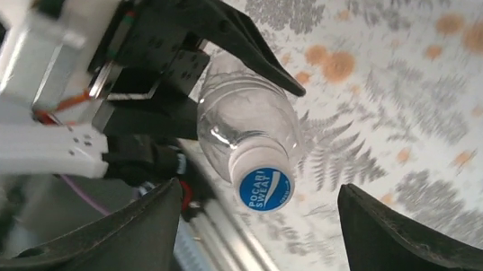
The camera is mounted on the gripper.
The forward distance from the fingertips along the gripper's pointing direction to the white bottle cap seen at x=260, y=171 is 1.4 cm.
